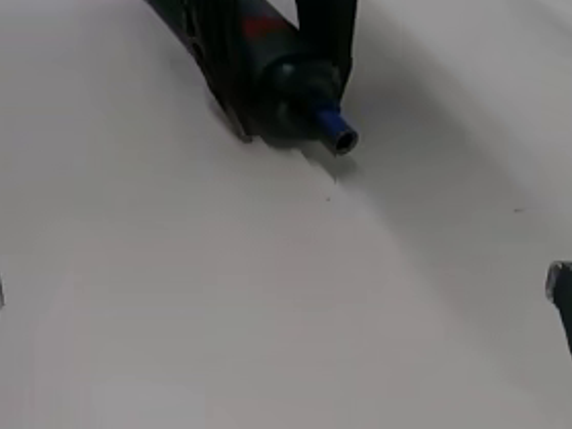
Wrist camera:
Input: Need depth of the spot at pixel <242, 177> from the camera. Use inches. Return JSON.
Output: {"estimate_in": 11.6}
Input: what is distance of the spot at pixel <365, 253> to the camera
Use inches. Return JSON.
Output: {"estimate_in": 10.5}
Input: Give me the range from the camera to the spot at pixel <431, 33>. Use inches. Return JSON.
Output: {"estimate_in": 13.9}
